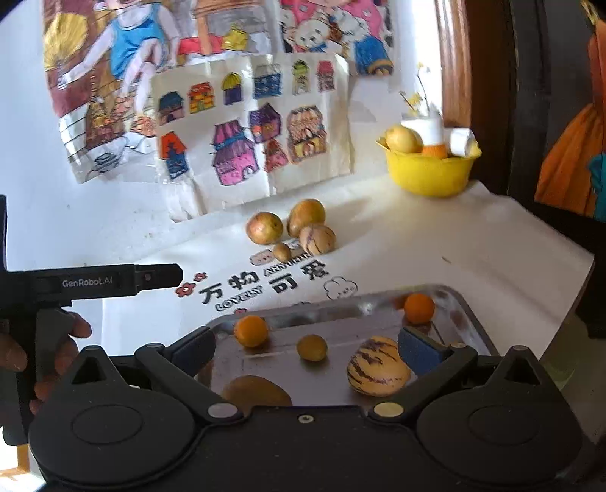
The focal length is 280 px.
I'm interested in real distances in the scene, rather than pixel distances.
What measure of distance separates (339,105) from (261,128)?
168 mm

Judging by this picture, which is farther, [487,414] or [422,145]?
[422,145]

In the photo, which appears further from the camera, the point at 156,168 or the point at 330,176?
the point at 330,176

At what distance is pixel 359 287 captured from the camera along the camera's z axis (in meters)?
0.352

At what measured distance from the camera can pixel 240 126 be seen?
0.430m

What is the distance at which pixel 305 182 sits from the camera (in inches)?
21.22

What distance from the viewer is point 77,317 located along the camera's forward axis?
170mm

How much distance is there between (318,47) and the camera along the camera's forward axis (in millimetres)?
410

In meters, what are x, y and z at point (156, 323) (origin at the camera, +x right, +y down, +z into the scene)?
(-0.201, 0.084, 0.336)

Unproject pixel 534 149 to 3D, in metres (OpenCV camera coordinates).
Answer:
(0.630, -0.309, 0.545)

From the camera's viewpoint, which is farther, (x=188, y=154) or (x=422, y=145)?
(x=422, y=145)

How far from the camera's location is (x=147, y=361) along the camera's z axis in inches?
2.89

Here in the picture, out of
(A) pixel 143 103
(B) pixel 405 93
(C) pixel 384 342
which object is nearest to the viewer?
(C) pixel 384 342

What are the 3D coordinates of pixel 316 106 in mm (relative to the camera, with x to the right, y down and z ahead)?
(19, -287, 471)

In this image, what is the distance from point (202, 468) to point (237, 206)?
1.640ft

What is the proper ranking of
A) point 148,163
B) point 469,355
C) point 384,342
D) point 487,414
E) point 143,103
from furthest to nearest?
point 148,163, point 143,103, point 384,342, point 469,355, point 487,414

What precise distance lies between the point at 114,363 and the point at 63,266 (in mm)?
506

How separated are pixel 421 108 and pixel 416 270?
0.353m

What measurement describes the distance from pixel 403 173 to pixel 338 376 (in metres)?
0.393

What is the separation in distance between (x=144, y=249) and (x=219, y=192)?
176 millimetres

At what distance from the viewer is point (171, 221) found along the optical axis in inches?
18.25

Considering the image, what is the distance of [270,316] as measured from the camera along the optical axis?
12.26 inches

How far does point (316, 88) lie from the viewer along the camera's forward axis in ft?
1.487
